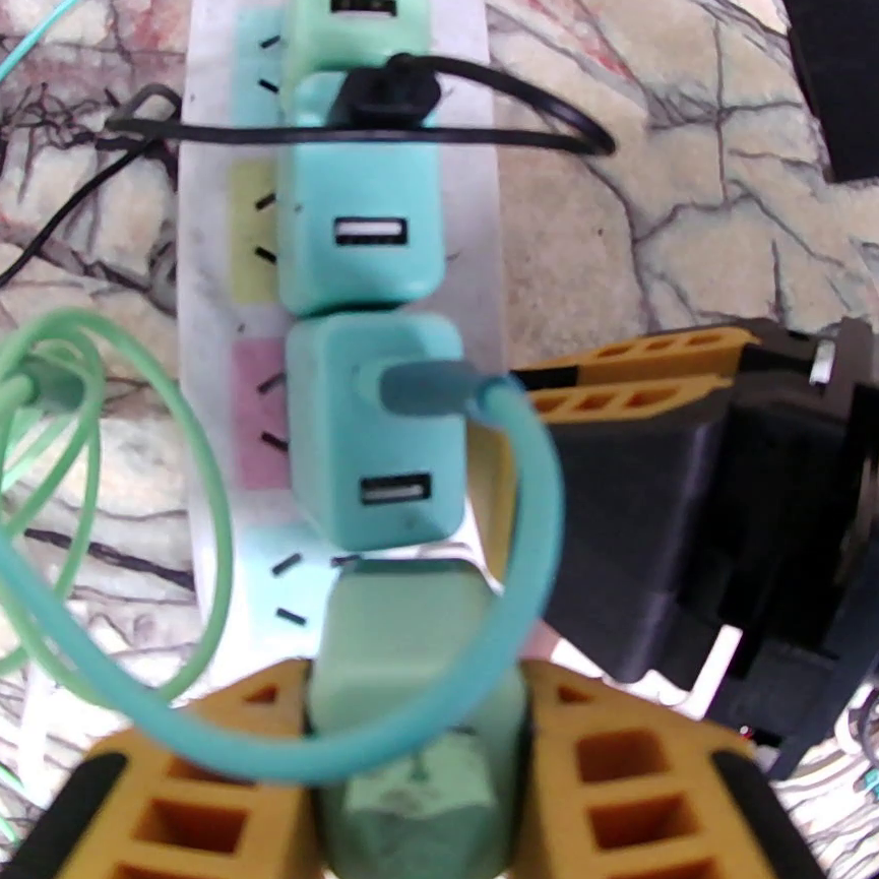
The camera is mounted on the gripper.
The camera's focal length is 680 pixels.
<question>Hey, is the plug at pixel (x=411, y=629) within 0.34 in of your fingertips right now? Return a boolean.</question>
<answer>false</answer>
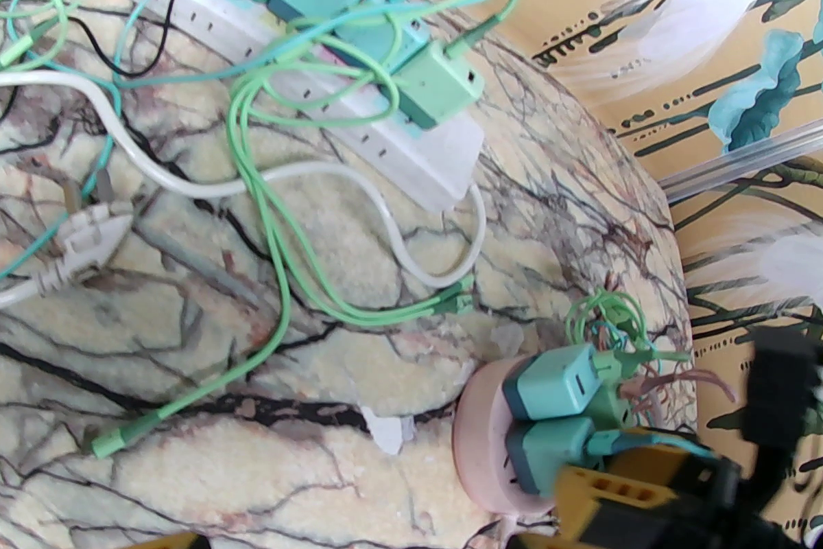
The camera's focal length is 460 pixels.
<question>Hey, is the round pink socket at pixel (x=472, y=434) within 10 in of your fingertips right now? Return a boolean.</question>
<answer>true</answer>
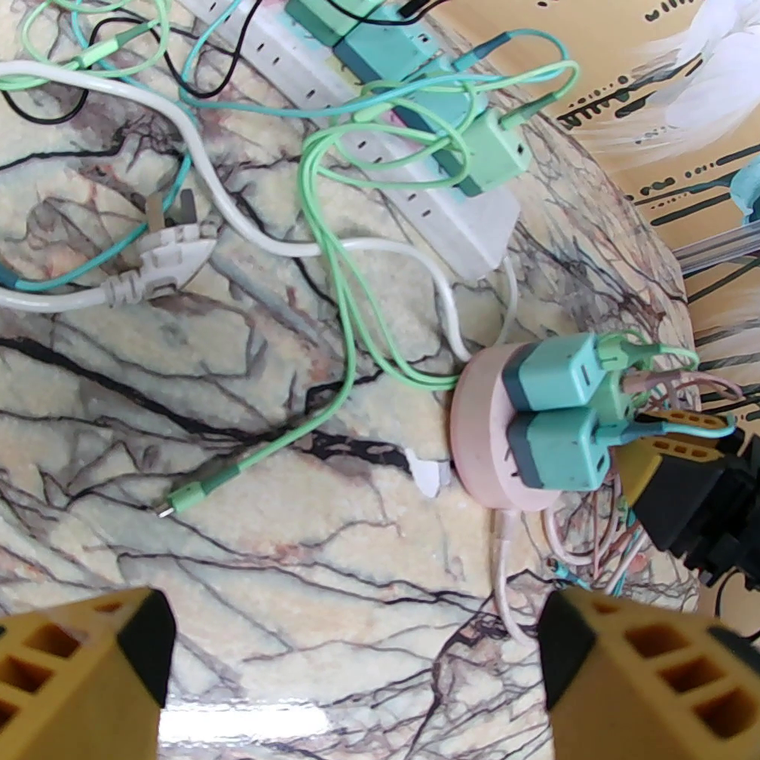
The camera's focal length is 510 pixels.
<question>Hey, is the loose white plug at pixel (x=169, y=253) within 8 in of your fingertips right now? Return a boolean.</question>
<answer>true</answer>
